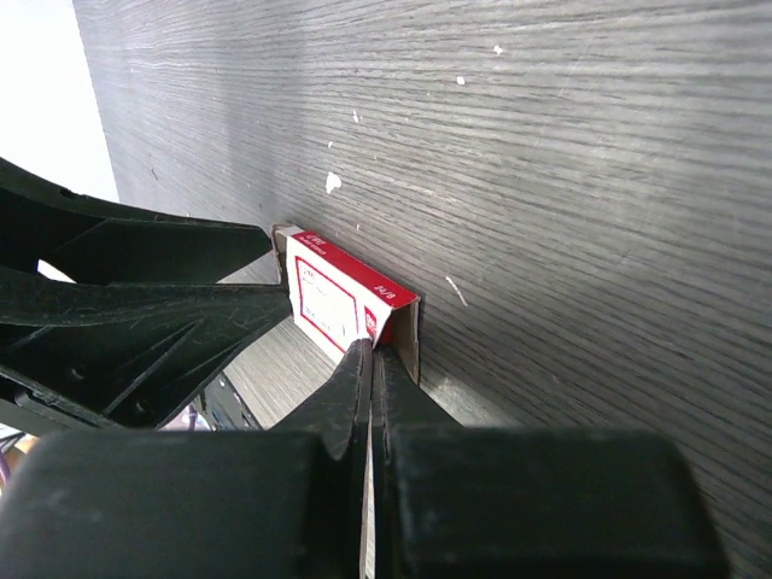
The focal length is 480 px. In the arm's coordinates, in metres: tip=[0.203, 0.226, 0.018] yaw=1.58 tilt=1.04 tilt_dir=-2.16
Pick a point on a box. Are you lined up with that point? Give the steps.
Box: pixel (344, 302)
Spot straight below the gripper: (397, 343)
Gap right in the image ~ -0.014 m
Gap up in the image ~ 0.013 m
Image right, in the arm's axes = (cos(yaw), sin(yaw)) = (cos(1.58), sin(1.58)) = (-0.009, 1.000)
Image up, in the arm's axes = (-sin(yaw), cos(yaw)) = (-1.000, -0.009)
Move = gap right * image right + gap up * image up = -0.014 * (-0.009, 1.000) + 0.013 * (-1.000, -0.009) = (-0.013, -0.014) m
Goal = tip + move = (0.203, 0.226) + (-0.013, -0.014) = (0.190, 0.212) m
Distance to move = sqrt((-0.013)**2 + (-0.014)**2) = 0.019 m
Lined up (within 0.02 m)? 0.019 < 0.02, so yes
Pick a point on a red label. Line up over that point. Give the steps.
Red label: pixel (376, 282)
Spot straight below the gripper: (397, 343)
Gap right in the image ~ -0.003 m
Gap up in the image ~ 0.022 m
Image right, in the arm's axes = (cos(yaw), sin(yaw)) = (cos(1.58), sin(1.58)) = (-0.009, 1.000)
Image up, in the arm's axes = (-sin(yaw), cos(yaw)) = (-1.000, -0.009)
Move = gap right * image right + gap up * image up = -0.003 * (-0.009, 1.000) + 0.022 * (-1.000, -0.009) = (-0.022, -0.003) m
Goal = tip + move = (0.203, 0.226) + (-0.022, -0.003) = (0.181, 0.223) m
Distance to move = sqrt((-0.022)**2 + (-0.003)**2) = 0.022 m
Lined up to begin with (within 0.02 m)? 0.022 >= 0.02, so no
